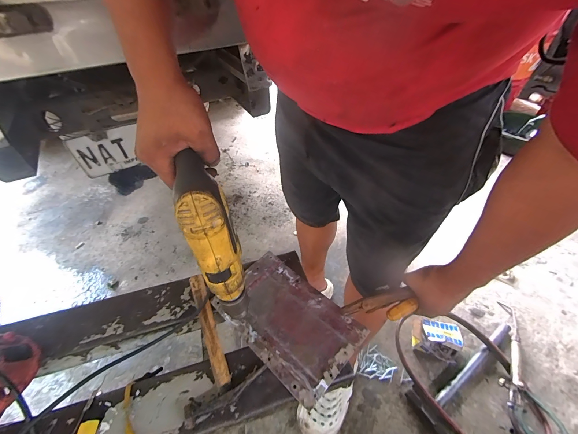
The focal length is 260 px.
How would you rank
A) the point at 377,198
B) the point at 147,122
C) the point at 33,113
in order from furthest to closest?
the point at 33,113 → the point at 377,198 → the point at 147,122

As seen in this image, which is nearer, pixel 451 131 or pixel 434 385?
pixel 451 131

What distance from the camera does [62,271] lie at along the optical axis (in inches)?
42.53

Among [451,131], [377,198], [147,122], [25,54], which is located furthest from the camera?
[25,54]

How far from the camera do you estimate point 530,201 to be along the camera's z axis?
288 millimetres

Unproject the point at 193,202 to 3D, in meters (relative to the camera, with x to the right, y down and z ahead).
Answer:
(-0.096, -0.015, 0.266)

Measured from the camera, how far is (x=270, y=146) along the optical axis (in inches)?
67.60

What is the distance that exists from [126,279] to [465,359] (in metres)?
1.302

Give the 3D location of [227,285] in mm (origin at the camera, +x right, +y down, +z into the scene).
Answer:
(-80, 90, 342)

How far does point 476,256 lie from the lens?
0.368 m

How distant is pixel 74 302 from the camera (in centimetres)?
98.3

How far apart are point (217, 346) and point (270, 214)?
938mm

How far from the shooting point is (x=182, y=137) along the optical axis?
29.8 centimetres

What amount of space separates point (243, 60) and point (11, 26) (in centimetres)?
44.1

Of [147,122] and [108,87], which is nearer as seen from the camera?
[147,122]

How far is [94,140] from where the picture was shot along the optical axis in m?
0.740

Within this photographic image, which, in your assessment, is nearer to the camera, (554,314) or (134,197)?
(554,314)

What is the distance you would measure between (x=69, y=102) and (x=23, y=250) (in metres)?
0.814

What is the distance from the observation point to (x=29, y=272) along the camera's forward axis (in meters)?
1.056

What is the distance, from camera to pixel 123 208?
1.335 metres

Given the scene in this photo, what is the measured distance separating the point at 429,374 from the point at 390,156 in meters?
0.837

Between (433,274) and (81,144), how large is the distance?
92.4cm

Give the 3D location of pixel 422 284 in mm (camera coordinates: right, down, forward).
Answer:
(233, 118, 456)
